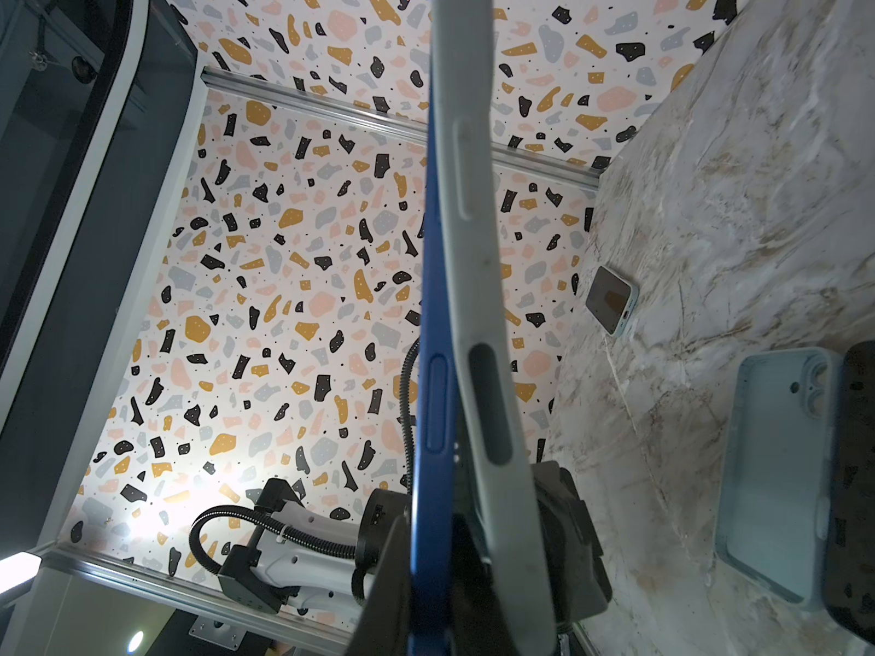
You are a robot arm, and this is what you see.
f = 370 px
Judging by the image, how wide do you think the empty pale blue case at pixel (775, 472) is in cm? Just the number. Answer: 7.4
Which is the far one, the empty pale blue case at pixel (775, 472) or the pale grey case at pixel (472, 285)? Answer: empty pale blue case
